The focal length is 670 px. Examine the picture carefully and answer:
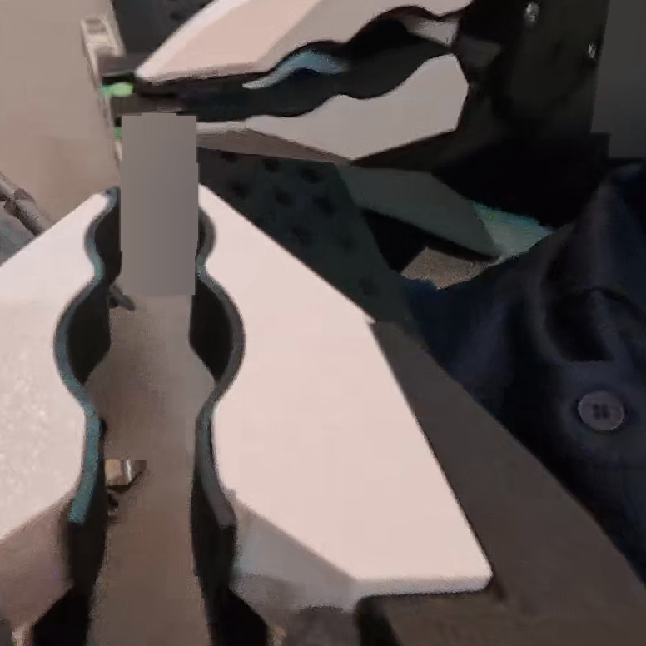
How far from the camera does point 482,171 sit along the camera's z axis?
15.62 inches

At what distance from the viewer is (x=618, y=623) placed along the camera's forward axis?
0.233 ft

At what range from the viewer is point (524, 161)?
382mm

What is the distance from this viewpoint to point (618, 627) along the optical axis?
2.77 inches

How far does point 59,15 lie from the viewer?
0.31 metres

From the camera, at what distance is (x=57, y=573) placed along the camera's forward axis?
6.9cm
